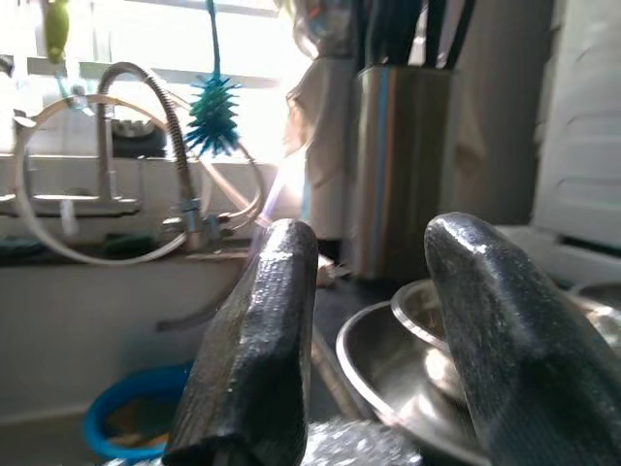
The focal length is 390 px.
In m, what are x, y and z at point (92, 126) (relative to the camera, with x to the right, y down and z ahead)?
(-0.305, -0.145, 0.535)

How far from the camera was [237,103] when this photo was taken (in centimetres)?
41.2

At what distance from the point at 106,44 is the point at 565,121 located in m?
0.675

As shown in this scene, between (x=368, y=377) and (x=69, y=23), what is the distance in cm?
52.5

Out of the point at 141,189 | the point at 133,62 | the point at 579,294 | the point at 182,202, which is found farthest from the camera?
the point at 141,189

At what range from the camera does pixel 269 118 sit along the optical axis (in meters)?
0.606

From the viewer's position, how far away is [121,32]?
1.927ft

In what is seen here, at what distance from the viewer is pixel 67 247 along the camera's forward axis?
490 mm

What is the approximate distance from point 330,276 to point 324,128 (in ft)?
0.604

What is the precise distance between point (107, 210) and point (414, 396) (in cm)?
46.1

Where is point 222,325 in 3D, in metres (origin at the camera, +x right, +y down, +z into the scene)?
(-0.014, 0.015, 0.061)

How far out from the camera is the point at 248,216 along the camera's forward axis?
43.7 cm

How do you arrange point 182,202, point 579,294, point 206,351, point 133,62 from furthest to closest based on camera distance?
point 133,62, point 182,202, point 579,294, point 206,351

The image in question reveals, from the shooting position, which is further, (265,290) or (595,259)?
(595,259)

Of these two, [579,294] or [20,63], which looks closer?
[579,294]

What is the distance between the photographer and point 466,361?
0.075 m

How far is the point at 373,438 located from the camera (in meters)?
0.158

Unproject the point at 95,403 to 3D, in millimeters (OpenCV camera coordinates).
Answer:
(-275, 224, 489)

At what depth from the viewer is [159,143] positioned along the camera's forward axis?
0.563 metres

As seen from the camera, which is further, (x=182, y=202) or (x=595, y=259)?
(x=595, y=259)

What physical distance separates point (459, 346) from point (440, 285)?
16mm

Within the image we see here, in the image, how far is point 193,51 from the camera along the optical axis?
0.617 meters

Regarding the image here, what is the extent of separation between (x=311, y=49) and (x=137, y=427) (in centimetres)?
53.4
